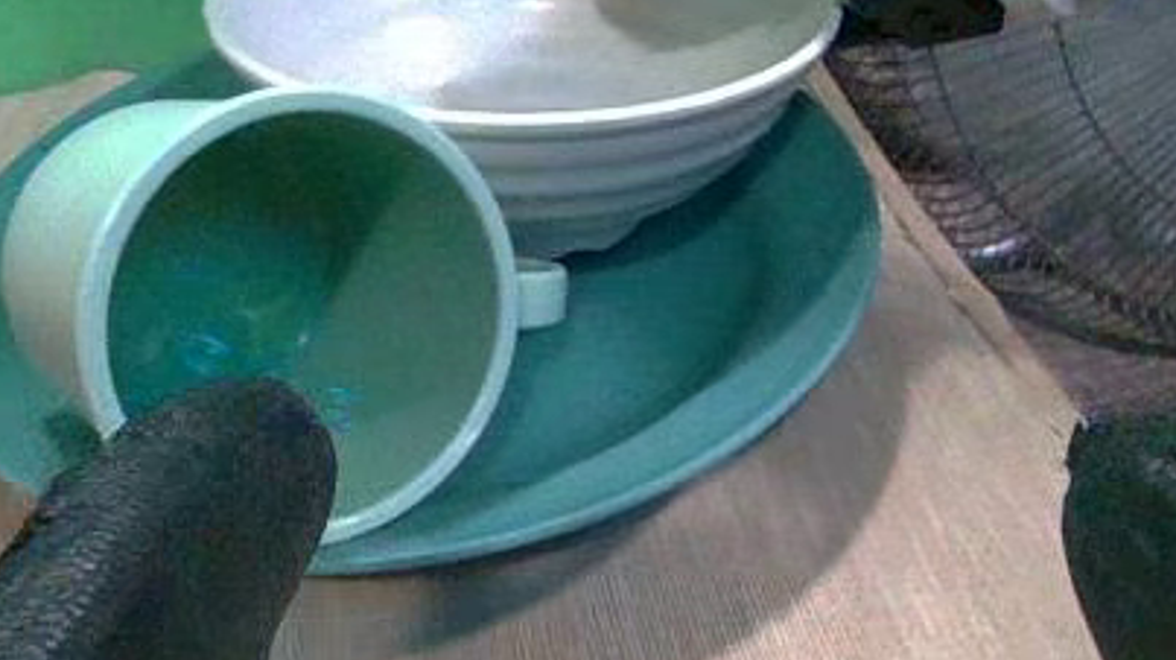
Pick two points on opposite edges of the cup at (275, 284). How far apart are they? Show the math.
Physical size: about 10.1 cm
Edge pixels: (66, 140), (484, 428)
Size in pixels = sqrt((484 - 66)^2 + (428 - 140)^2) = 508 px
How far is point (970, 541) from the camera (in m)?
0.26
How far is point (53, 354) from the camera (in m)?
0.22
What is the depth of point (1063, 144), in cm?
52.1
